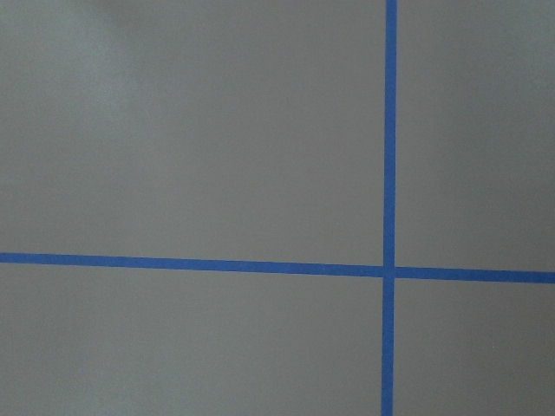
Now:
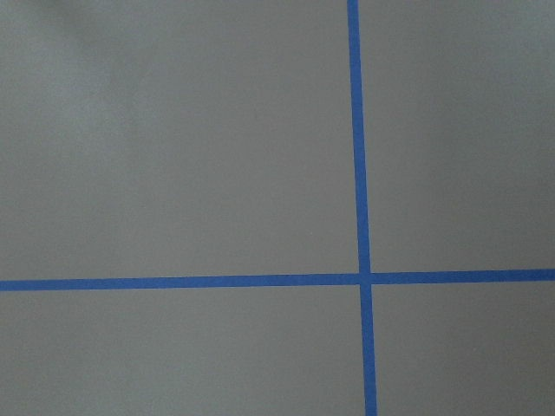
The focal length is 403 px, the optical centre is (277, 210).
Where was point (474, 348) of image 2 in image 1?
[492, 346]
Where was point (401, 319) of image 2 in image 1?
[421, 313]
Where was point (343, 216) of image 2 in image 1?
[371, 208]
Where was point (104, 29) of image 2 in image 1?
out of view
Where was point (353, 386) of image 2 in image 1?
[370, 376]
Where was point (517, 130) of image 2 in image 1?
out of view
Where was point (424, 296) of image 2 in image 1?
[446, 292]
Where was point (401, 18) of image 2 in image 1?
out of view
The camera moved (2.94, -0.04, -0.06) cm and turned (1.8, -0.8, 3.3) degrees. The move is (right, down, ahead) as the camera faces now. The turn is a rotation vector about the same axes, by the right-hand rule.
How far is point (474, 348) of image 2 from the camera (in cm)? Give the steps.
In image 1: (492, 346)
Lens distortion: small
With the camera's turn undone = (492, 346) rotated by (-1.8, 0.8, -3.3) degrees = (510, 348)
Shift in x = 510 − 474 = 36 px
Pixels from centre = 510 − 277 = 233 px
Depth = (focal length × move right − pixels from centre × move ahead) ÷ shift = (403 × 2.94 − 233 × (-0.06)) ÷ 36 = (1184.82 − (-13.98)) ÷ 36 = 1198.8 ÷ 36 = 33.3 cm
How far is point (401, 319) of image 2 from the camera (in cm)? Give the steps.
In image 1: (421, 313)
Lens distortion: small
With the camera's turn undone = (421, 313) rotated by (-1.8, 0.8, -3.3) degrees = (435, 318)
Shift in x = 435 − 401 = 34 px
Pixels from centre = 435 − 277 = 158 px
Depth = (focal length × move right − pixels from centre × move ahead) ÷ shift = (403 × 2.94 − 158 × (-0.06)) ÷ 34 = (1184.82 − (-9.48)) ÷ 34 = 1194.3 ÷ 34 = 35.1 cm
